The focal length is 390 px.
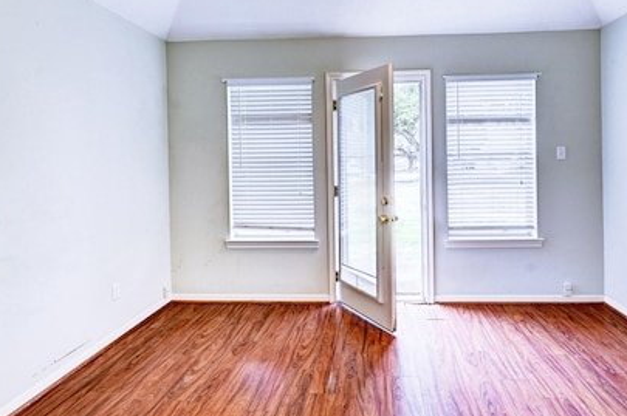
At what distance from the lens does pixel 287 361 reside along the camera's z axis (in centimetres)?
267

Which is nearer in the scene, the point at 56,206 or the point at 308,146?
the point at 56,206

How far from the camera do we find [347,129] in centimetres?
323

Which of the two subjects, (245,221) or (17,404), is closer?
(17,404)

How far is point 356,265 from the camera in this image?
3297 mm

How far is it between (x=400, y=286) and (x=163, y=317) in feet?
6.59

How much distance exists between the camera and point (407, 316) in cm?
322

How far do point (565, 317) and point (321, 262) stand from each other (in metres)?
2.03

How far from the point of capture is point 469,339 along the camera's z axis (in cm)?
278

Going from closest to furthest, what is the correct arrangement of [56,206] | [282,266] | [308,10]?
1. [56,206]
2. [308,10]
3. [282,266]

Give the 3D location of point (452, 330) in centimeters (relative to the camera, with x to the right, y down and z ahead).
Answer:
(106, 89, 294)

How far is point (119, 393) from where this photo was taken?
8.06 ft

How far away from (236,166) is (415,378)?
2.26 meters

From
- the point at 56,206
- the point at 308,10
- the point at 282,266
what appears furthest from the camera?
the point at 282,266

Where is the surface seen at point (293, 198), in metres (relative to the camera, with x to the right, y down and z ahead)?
(-0.15, -0.11, 3.58)

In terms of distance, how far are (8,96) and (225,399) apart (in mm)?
1953

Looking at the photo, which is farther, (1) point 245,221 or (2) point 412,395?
(1) point 245,221

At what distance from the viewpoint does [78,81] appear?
8.49ft

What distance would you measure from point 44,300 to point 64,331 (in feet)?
0.90

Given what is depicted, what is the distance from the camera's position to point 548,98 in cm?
307

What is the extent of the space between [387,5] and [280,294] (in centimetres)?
263

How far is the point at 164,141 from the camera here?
3.61 metres

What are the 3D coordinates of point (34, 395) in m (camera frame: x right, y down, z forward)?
(-1.48, 0.99, 2.45)
